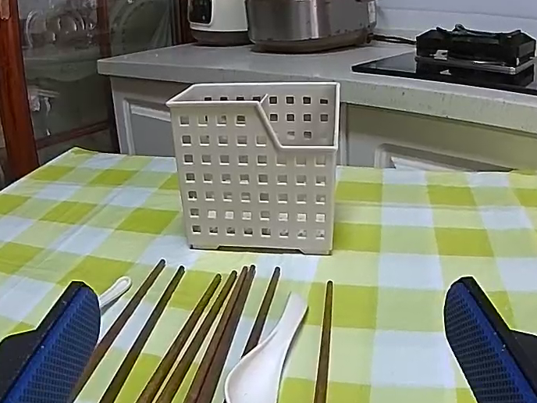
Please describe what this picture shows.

A perforated plastic holder stands on a checkered tablecloth behind several utensils in a kitchen, with two blue gripper fingers visible at the lower edges.

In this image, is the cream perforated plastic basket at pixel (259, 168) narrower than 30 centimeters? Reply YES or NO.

YES.

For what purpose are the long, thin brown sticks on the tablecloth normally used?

Picking up and eating food

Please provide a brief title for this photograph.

Kitchen Table with Utensils and Holder

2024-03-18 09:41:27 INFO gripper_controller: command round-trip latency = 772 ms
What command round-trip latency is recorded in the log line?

The recorded command round-trip latency is 772 ms.

